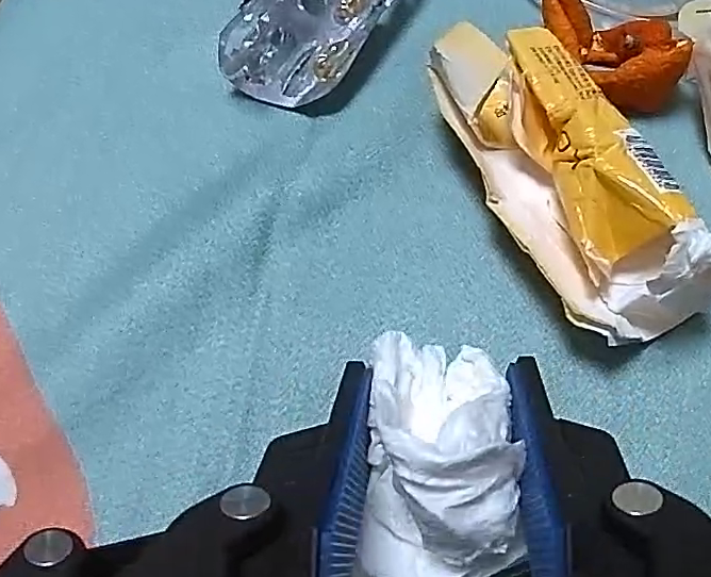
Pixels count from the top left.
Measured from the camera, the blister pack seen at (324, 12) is 17.7 cm away.
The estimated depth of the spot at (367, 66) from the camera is 18.1 cm.
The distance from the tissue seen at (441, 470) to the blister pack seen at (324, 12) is 13.3 cm.
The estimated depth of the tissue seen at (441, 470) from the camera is 10.5 cm.
